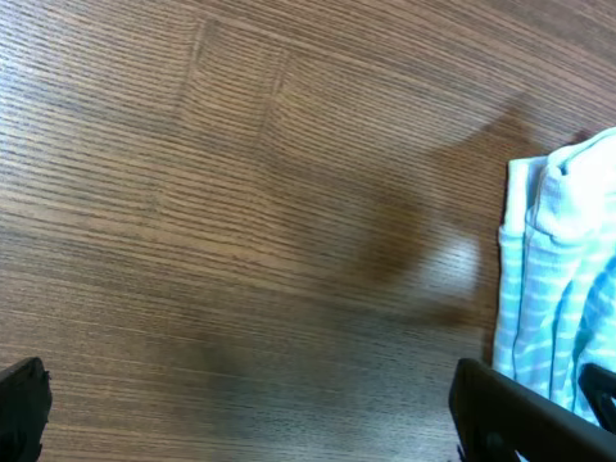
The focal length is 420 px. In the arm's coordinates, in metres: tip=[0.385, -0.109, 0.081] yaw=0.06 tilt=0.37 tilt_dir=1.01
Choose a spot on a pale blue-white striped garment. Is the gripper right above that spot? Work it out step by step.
Pale blue-white striped garment: pixel (581, 229)
Where the gripper would land: (205, 275)
Gap right in the image ≈ 0.179 m
Gap up in the image ≈ 0.019 m
Image right, in the arm's axes = (cos(yaw), sin(yaw)) = (cos(0.06), sin(0.06)) = (0.998, 0.060)
Image up, in the arm's axes = (-sin(yaw), cos(yaw)) = (-0.060, 0.998)
Move = gap right × image right + gap up × image up = 0.179 × (0.998, 0.060) + 0.019 × (-0.060, 0.998) = (0.178, 0.030) m
Target = tip + move = (0.385, -0.109) + (0.178, 0.030) = (0.563, -0.079) m
Distance to move = √(0.178² + 0.030²) = 0.181 m
Lined up (within 0.02 m)? 0.181 ≥ 0.02, so no
